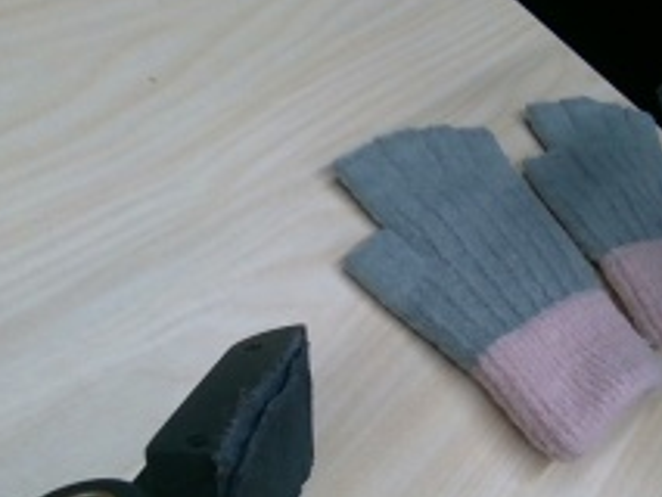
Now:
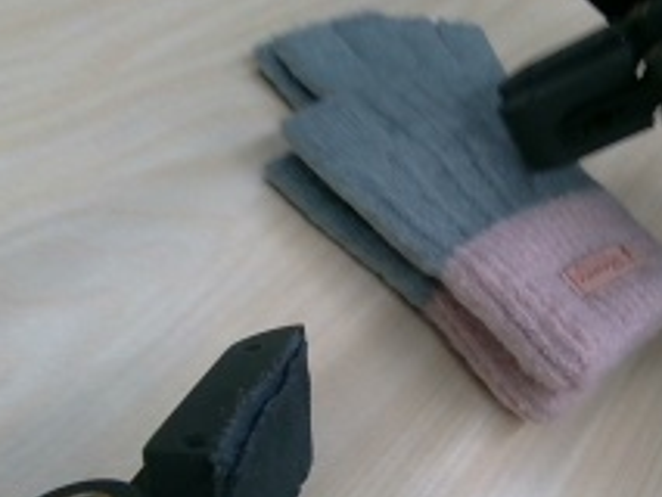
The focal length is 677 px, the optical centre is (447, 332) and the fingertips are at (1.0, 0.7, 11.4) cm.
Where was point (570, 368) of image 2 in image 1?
[591, 413]
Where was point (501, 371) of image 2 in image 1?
[534, 419]
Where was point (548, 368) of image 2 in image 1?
[572, 414]
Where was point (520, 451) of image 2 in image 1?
[550, 486]
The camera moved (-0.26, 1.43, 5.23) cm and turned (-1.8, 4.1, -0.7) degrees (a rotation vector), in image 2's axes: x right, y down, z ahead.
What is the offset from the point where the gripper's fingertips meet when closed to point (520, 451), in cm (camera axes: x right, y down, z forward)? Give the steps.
In image 1: (550, 486)
Lens distortion: small
Without the rotation = (550, 486) rotated by (1.8, -4.1, 0.7) degrees = (499, 464)
Disparity in x = 499 - 520 = -21 px
Pixels from centre = 499 - 447 = 52 px
Depth = (focal length * move right - pixels from centre * move ahead) / disparity = (677 * (-0.26) - 52 * 5.23) / (-21) = (-176.02 - 271.96) / (-21) = -447.98 / (-21) = 21.3 cm
Right of the camera = (x - centre x) * depth / focal length = (520 - 447) * 21.3 / 677 = 2.3 cm
Down from the camera = (y - centre y) * depth / focal length = (451 - 332) * 21.3 / 677 = 3.7 cm
From the fingertips = (right, down, depth) - fingertips = (2.3, 3.7, 21.3) - (1.0, 0.7, 11.4) = (1.3, 3.0, 9.9) cm
Would the fingertips close on that exact spot? no
